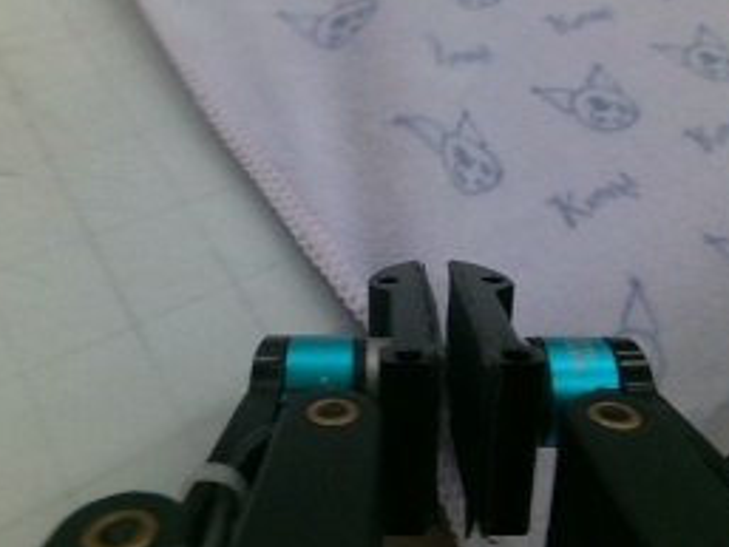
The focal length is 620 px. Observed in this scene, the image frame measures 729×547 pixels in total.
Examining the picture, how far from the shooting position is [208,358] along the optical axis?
0.114 m

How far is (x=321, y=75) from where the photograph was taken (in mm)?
162

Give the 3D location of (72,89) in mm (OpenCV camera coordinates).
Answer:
(-71, -45, 151)

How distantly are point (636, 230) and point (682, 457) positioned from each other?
90 millimetres

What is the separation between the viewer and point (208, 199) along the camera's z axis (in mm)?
137

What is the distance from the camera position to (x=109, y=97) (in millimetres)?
151

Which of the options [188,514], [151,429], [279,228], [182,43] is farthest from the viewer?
[182,43]

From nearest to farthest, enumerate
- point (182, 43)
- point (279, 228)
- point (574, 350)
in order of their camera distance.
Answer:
point (574, 350) → point (279, 228) → point (182, 43)

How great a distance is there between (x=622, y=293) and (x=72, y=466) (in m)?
0.107

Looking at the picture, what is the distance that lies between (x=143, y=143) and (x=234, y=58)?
1.39 inches

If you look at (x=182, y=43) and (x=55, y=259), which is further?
(x=182, y=43)

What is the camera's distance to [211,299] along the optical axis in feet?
0.400

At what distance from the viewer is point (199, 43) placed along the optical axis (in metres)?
0.161

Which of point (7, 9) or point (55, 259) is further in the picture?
point (7, 9)

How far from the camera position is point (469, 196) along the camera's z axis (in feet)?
0.453

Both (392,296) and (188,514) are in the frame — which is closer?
(188,514)

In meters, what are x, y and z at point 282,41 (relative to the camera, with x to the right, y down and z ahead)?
(-0.022, -0.063, 0.167)

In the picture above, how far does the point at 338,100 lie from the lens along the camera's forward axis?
0.511 ft

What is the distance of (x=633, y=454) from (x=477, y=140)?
106mm

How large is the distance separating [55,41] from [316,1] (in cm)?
7.1

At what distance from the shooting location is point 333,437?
0.213ft

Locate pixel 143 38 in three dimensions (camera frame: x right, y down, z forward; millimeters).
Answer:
(-59, -63, 166)

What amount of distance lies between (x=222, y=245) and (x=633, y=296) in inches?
3.38
